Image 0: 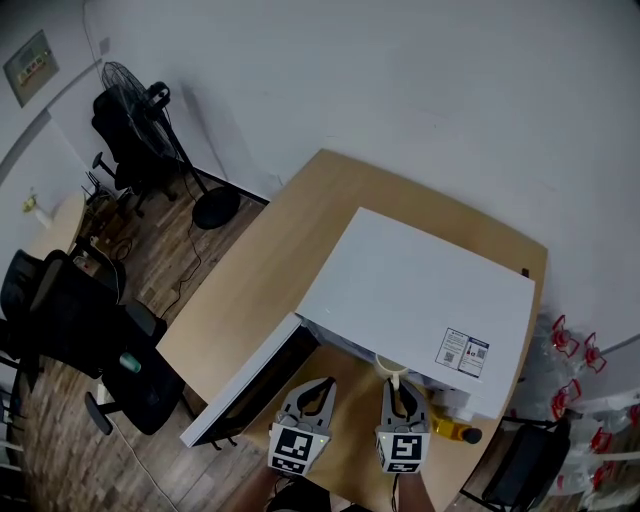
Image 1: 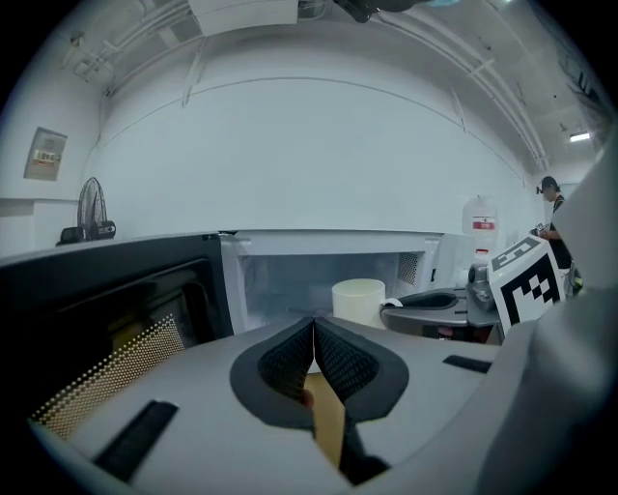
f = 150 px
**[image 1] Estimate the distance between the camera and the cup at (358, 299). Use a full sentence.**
The cup at (358, 299) has a depth from the camera of 7.1 inches.

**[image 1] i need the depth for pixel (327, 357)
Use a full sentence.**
From where the picture was taken, pixel (327, 357) is about 3.3 inches away.

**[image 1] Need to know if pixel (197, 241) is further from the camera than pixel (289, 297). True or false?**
False.

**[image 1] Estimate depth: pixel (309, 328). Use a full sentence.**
Seen from the camera, pixel (309, 328) lies at a depth of 3.8 inches.

